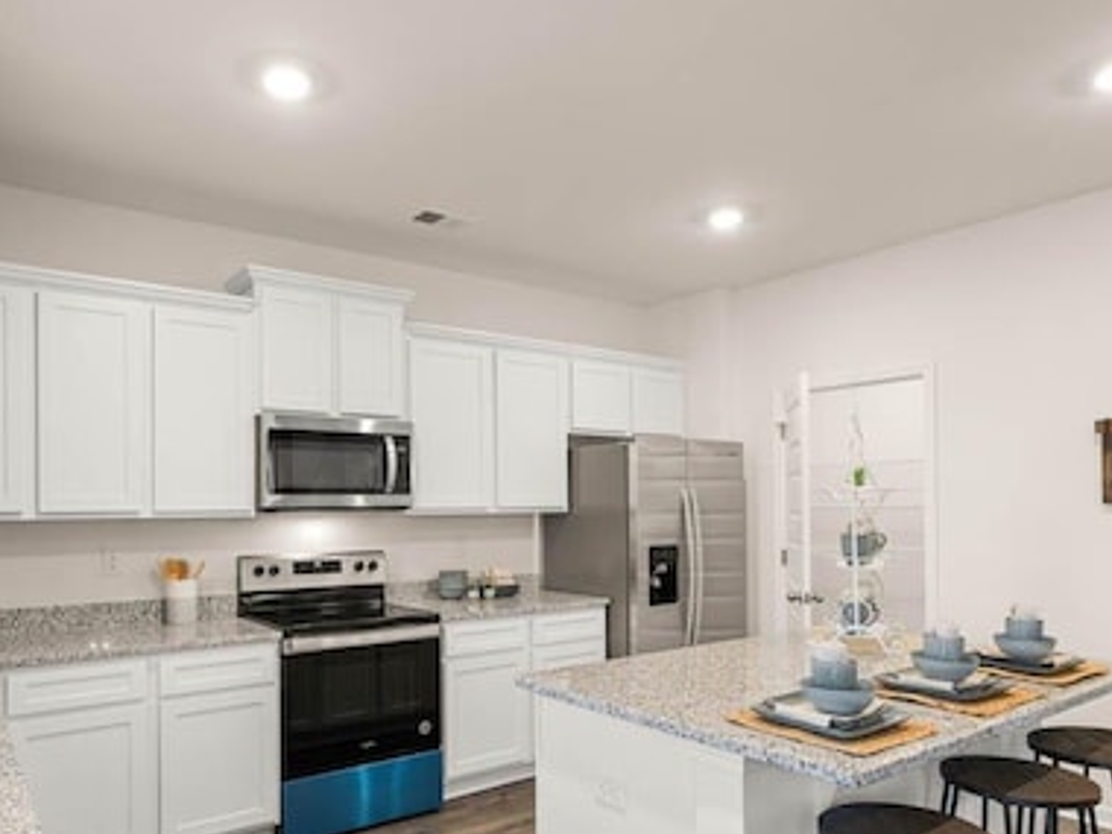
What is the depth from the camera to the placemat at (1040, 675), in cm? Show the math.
Opposite edges: (982, 668), (1108, 666)
Actual span parallel to the image plane ≈ 34.6 cm
Span in pixels = √((1108 - 982)² + (668 - 666)²) = 126 px
Focal length ≈ 830 px
Depth = focal length × actual span / span in pixels = 830 × 34.6 / 126 = 227.9 cm
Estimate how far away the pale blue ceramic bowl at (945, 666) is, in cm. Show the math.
Opposite edges: (912, 666), (977, 669)
Actual span parallel to the image plane ≈ 16.7 cm
Span in pixels = √((977 - 912)² + (669 - 666)²) = 65 px
Depth = focal length × actual span / span in pixels = 830 × 16.7 / 65 = 213.2 cm
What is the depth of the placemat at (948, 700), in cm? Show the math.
Opposite edges: (879, 691), (1042, 694)
Actual span parallel to the image plane ≈ 39.7 cm
Span in pixels = √((1042 - 879)² + (694 - 691)²) = 163 px
Depth = focal length × actual span / span in pixels = 830 × 39.7 / 163 = 202.2 cm
